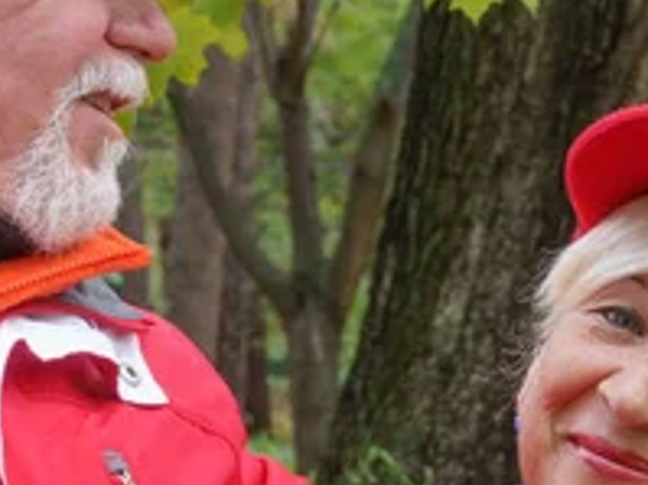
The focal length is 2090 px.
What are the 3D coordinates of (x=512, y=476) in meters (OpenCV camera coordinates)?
(0.46, 0.57, 5.02)

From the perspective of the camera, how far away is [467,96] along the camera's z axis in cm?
515

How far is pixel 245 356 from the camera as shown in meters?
24.2

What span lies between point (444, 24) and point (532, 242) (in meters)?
0.62

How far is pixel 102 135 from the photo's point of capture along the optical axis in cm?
230

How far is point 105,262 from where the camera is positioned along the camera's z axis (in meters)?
2.27

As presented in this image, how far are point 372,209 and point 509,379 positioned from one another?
3334 mm

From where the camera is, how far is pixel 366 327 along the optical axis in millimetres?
5322

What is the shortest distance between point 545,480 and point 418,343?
2898 mm

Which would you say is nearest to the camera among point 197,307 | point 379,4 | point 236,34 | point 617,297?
point 617,297

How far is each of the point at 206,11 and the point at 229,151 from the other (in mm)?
6248

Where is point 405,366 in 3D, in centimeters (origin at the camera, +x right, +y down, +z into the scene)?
(20, 31, 516)

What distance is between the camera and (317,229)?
858 centimetres

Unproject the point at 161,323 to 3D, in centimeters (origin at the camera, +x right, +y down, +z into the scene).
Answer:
(-20, 10, 253)

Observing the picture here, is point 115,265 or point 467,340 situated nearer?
point 115,265

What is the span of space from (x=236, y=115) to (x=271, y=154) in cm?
838

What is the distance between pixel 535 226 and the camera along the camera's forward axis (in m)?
5.06

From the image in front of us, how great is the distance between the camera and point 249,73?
12.9 m

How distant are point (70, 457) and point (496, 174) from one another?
3087 millimetres

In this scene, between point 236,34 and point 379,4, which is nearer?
point 236,34

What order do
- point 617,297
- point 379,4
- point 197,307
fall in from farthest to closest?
point 379,4, point 197,307, point 617,297

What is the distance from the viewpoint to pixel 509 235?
5.07 m

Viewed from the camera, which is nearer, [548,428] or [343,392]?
[548,428]
